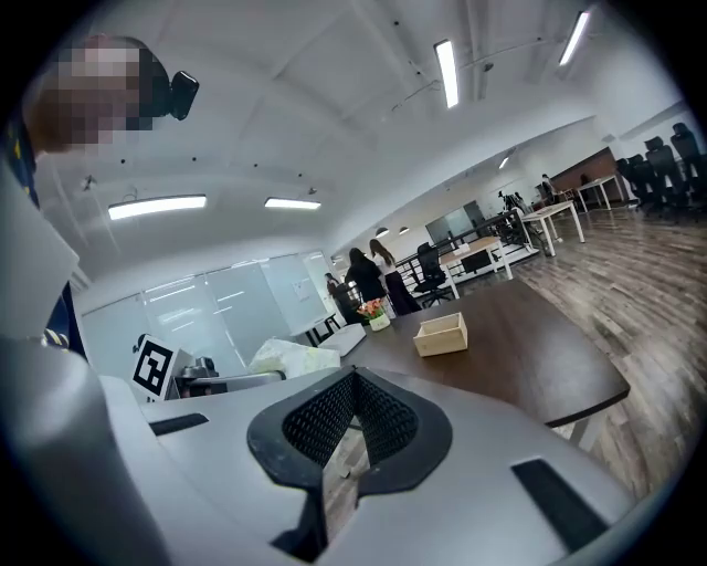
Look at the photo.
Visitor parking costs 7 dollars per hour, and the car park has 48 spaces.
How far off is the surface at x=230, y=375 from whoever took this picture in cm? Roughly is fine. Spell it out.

two hundred five centimetres

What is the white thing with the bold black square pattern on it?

A printed square marker

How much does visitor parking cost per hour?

7 dollars

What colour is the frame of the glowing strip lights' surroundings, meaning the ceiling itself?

The ceiling is white.

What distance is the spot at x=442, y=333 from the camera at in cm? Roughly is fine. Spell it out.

forty-six centimetres

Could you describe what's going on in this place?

This is a wide, tilted view of a bright open office with a wood-look floor, desks and black office chairs. A gripper with dark textured fingers is in front of a table, and a few people are standing in the background. Someone with a blurred-out face is close by at the upper left.

